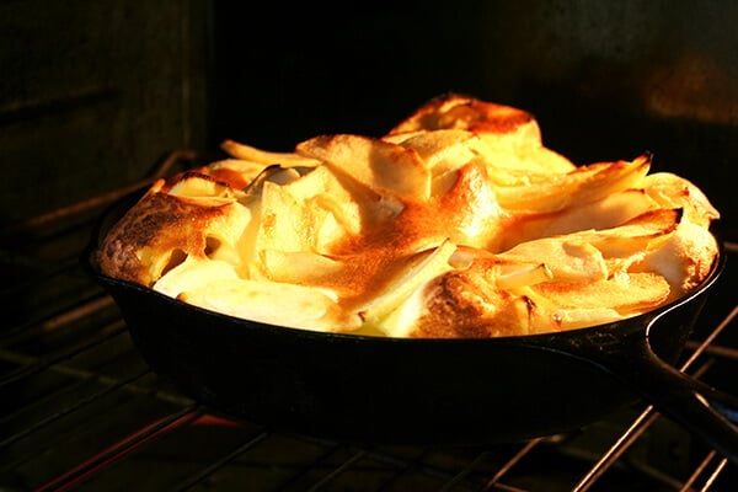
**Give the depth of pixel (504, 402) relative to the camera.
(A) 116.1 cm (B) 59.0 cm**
(B) 59.0 cm

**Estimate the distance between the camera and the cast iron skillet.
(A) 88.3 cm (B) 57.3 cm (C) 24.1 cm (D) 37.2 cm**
(B) 57.3 cm

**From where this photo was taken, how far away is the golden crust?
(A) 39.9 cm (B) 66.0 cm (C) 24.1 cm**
(B) 66.0 cm

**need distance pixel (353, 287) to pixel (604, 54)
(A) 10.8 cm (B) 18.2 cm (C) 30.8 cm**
(C) 30.8 cm

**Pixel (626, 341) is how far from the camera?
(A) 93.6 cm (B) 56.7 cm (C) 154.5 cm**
(B) 56.7 cm

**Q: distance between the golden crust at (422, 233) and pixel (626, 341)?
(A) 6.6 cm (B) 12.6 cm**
(B) 12.6 cm

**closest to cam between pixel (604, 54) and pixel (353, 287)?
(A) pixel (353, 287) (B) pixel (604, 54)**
(A) pixel (353, 287)

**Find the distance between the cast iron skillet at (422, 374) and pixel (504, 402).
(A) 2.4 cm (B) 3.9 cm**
(B) 3.9 cm

